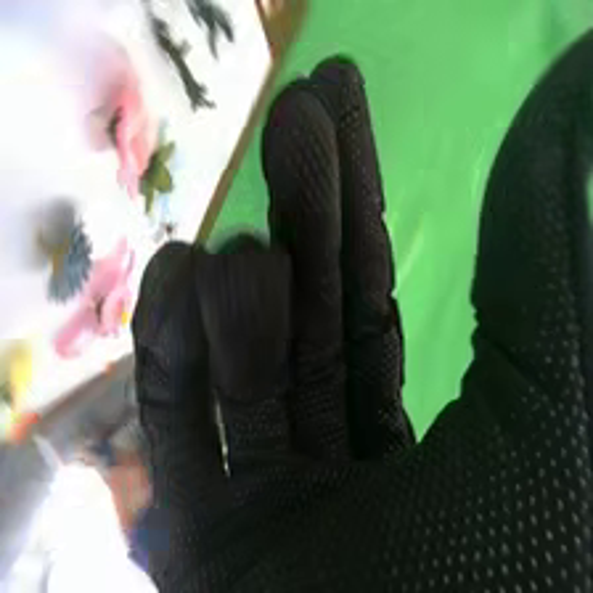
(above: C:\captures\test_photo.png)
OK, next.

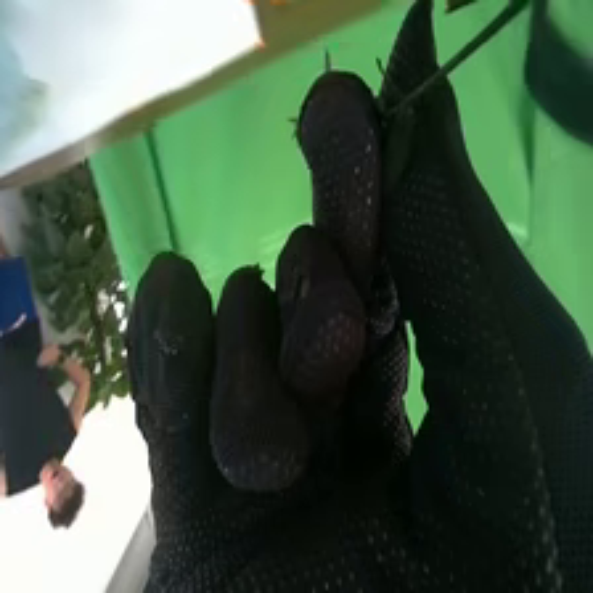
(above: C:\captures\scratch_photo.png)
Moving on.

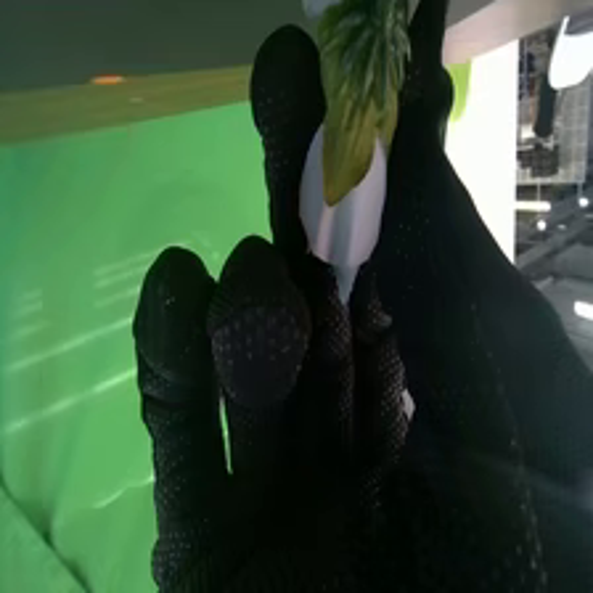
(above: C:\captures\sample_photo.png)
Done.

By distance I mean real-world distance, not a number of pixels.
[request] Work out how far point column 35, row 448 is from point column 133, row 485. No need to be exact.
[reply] 0.32m.
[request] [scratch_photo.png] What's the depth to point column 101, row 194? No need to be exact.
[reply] 1.19m.
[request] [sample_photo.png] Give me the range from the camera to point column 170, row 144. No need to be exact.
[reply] 1.04m.
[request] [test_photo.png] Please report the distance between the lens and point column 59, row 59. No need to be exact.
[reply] 0.16m.
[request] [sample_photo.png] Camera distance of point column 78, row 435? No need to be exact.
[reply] 1.06m.
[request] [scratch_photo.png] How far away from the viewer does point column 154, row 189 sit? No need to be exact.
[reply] 1.20m.
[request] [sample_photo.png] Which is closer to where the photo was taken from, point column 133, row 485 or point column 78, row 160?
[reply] Point column 78, row 160.
